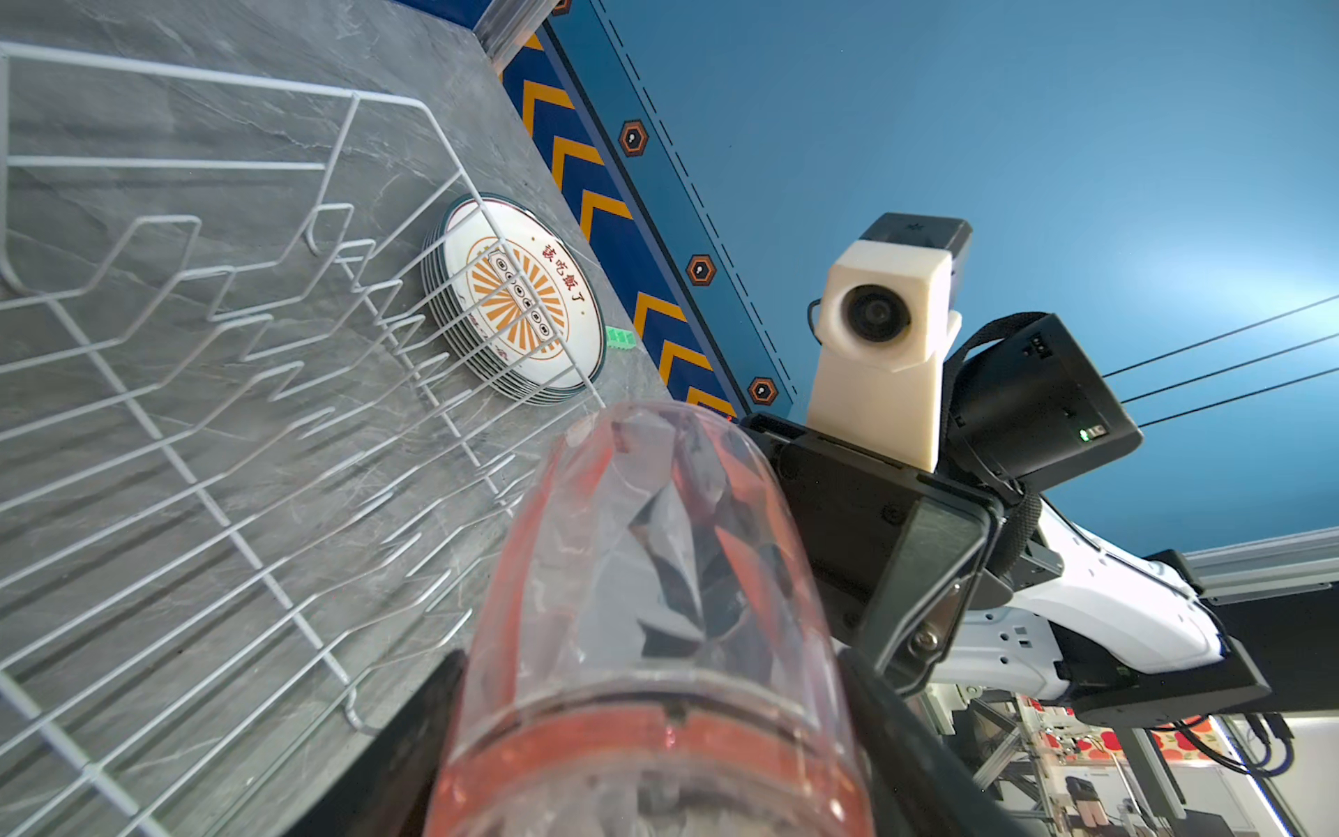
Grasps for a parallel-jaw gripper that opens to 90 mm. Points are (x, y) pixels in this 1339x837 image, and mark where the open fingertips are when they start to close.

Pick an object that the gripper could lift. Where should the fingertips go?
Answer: [[218, 455], [221, 582]]

